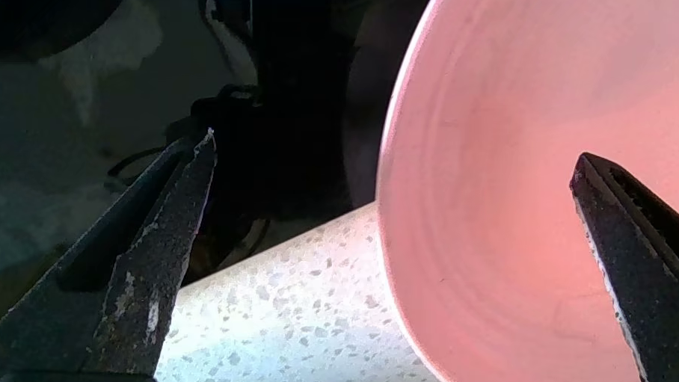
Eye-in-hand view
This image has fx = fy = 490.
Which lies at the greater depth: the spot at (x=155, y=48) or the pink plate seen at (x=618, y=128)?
pink plate seen at (x=618, y=128)

